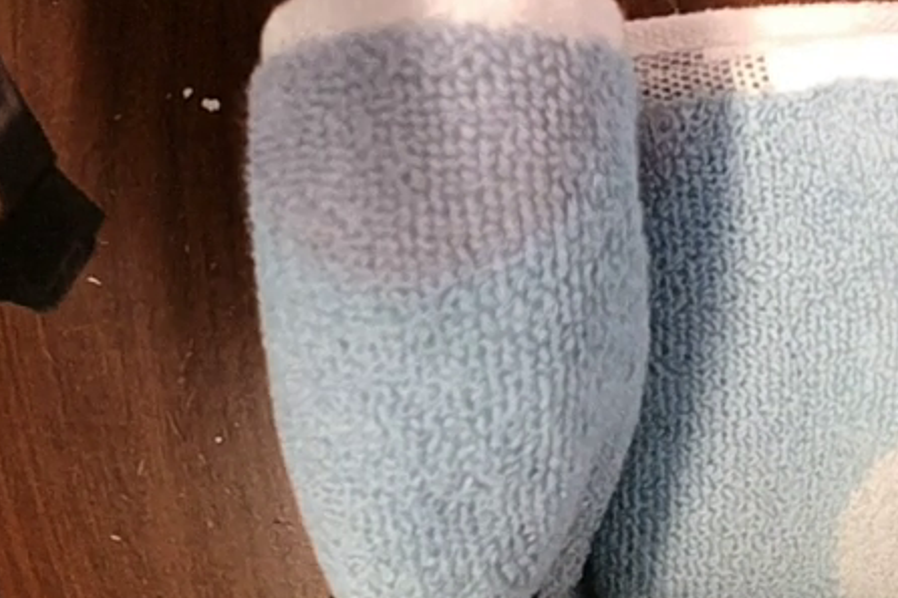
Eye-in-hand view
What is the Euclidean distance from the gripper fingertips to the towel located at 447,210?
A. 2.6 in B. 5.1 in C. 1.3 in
A
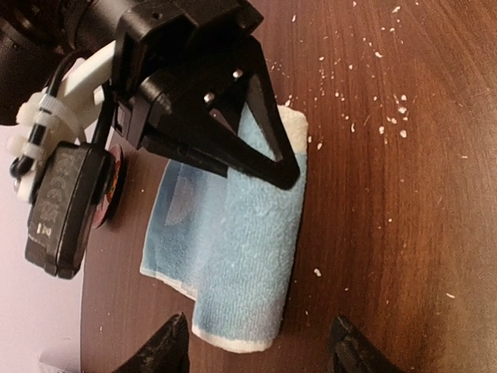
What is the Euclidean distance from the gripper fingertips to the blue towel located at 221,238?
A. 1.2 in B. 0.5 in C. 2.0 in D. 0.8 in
C
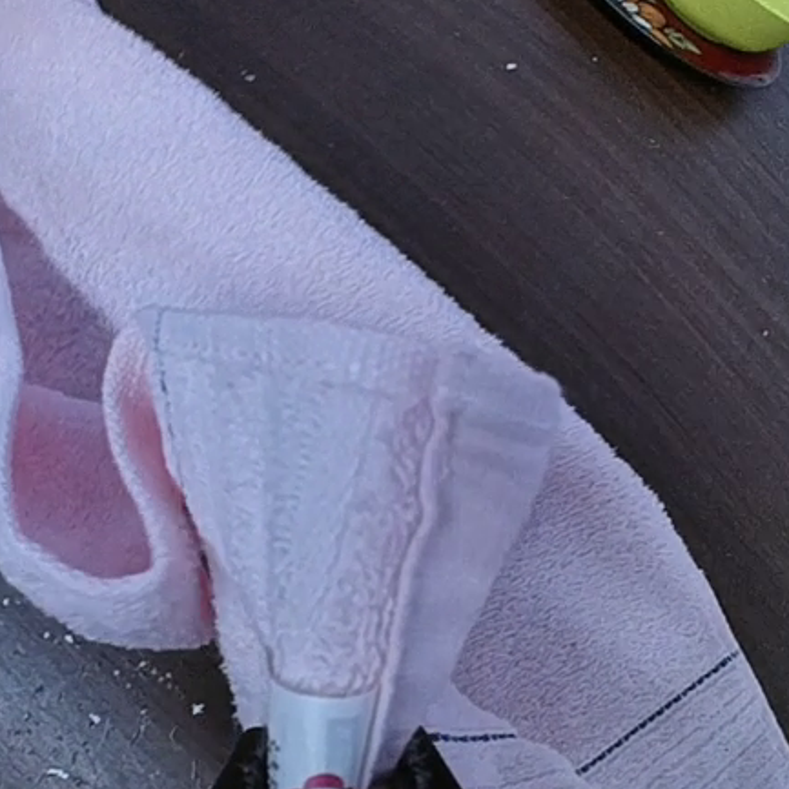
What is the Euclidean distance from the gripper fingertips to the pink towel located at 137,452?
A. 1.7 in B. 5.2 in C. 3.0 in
C
